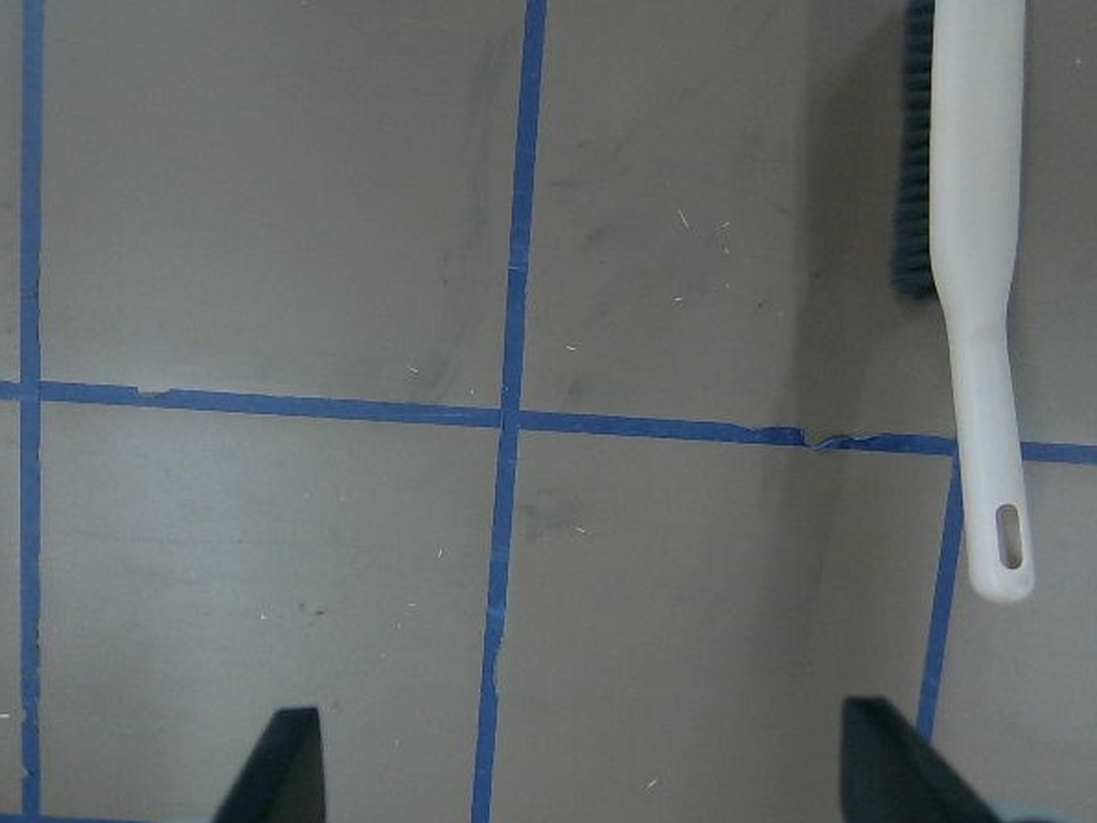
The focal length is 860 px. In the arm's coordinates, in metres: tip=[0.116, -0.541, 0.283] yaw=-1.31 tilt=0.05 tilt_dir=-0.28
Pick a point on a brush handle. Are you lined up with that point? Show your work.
Brush handle: at (976, 104)
Going straight down, the gripper lands at: (526, 493)
Gap right in the picture ≈ 0.198 m
Gap up in the picture ≈ 0.176 m
Picture right, in the arm's axes = (cos(yaw), sin(yaw)) = (cos(-1.31), sin(-1.31)) = (0.258, -0.966)
Picture up, in the arm's axes = (-sin(yaw), cos(yaw)) = (0.966, 0.258)
Move = gap right × picture right + gap up × picture up = 0.198 × (0.258, -0.966) + 0.176 × (0.966, 0.258) = (0.221, -0.146) m
Goal = tip + move = (0.116, -0.541) + (0.221, -0.146) = (0.337, -0.687) m
Distance to move = √(0.221² + (-0.146)²) = 0.265 m
Lined up (within 0.02 m)? 0.265 ≥ 0.02, so no
